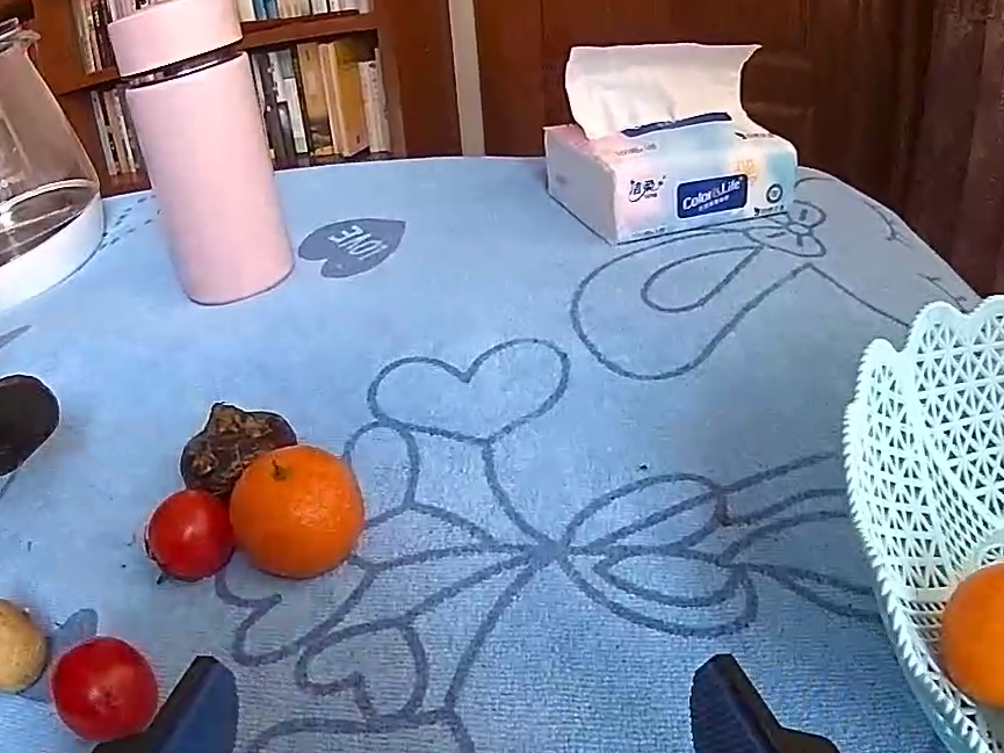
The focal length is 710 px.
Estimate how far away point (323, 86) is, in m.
1.078
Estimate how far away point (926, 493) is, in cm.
18.5
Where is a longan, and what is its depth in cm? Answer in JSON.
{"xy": [6, 643], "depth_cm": 17.3}
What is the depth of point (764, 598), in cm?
18.7
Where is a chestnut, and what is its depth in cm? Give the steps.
Position in the image: (235, 447)
Endpoints: (182, 481), (269, 412)
Size in pixels = sqrt((269 - 182)**2 + (481 - 412)**2) = 111 px
Real size ~ 3.7 cm
Depth = focal length * real size / size in pixels = 710 * 3.7 / 111 = 23.7 cm
